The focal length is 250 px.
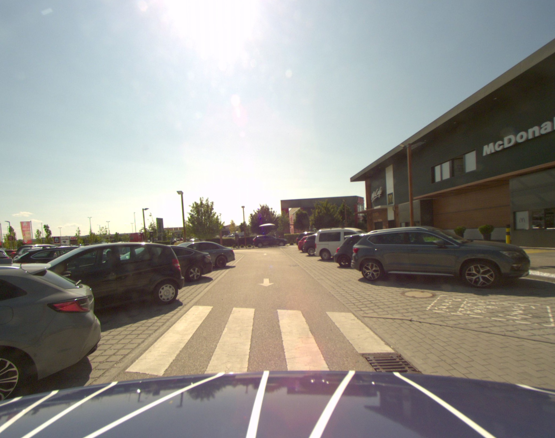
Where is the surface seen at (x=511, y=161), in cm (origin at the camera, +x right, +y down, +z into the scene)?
(1389, -335, 1619)

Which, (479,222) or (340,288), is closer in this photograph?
(340,288)

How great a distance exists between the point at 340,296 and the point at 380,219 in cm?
2856

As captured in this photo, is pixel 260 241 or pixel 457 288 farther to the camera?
pixel 260 241

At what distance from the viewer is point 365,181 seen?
38.4 m

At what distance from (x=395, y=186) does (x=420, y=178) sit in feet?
15.6

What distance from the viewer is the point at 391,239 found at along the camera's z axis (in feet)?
25.5

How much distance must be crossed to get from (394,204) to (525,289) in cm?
2458

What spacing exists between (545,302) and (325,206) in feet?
117

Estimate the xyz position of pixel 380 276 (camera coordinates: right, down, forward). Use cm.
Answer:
(312, 180, 773)

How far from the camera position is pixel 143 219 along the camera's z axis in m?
34.2

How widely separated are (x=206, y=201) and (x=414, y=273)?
61.4 feet

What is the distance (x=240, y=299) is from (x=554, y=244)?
50.4 feet

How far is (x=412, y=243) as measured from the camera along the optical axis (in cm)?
863

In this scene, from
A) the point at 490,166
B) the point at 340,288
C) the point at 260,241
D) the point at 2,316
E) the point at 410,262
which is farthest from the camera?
the point at 260,241

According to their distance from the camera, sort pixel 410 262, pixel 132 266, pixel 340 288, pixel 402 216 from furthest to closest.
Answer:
1. pixel 402 216
2. pixel 340 288
3. pixel 410 262
4. pixel 132 266

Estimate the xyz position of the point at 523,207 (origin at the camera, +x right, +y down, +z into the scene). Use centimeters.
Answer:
(1294, -53, 1410)

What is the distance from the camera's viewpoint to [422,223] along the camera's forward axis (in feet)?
75.1

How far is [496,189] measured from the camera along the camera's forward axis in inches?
673

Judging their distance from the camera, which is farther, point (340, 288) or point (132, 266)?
point (340, 288)

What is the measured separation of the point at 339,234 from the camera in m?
14.4

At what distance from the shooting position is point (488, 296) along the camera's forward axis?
6038mm

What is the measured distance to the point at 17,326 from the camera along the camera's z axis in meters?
2.30
